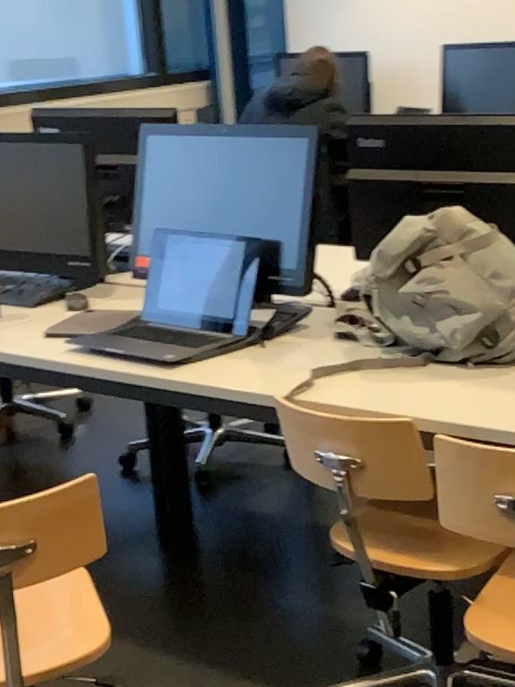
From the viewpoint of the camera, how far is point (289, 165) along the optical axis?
3316mm

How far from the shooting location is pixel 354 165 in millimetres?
3623

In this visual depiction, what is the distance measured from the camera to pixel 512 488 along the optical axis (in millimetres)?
2216

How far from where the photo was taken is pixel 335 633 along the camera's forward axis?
335 centimetres

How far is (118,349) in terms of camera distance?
3.33m

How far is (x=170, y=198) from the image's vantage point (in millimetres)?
3472

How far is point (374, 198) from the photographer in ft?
11.8

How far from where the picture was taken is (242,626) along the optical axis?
3.43m

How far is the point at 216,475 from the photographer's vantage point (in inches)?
175
